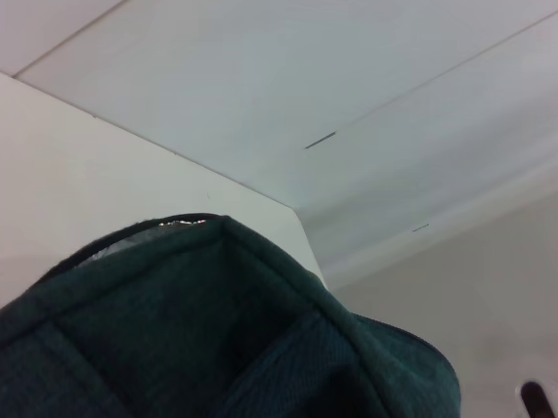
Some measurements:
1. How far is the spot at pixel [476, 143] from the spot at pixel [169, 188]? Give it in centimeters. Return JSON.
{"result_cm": 55.1}
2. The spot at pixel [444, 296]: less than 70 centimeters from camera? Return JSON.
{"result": false}
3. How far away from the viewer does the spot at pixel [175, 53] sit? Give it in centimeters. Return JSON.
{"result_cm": 49.8}
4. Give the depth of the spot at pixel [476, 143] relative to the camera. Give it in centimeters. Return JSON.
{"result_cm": 95.3}
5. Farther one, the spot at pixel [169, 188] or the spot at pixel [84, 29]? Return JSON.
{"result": "spot at pixel [169, 188]"}
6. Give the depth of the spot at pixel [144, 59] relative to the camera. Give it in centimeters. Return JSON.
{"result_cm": 49.1}
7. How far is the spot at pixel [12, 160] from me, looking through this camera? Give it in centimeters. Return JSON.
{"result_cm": 41.9}
